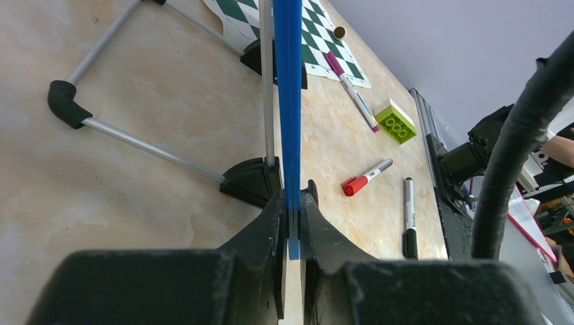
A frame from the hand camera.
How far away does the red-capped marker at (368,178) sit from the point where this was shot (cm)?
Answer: 32.3 cm.
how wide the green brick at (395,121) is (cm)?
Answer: 4.1 cm.
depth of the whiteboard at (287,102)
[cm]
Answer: 7.8 cm.
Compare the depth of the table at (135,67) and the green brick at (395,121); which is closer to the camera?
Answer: The table.
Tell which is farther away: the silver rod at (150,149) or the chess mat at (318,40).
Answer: The chess mat.
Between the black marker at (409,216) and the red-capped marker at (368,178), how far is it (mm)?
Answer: 81 mm.
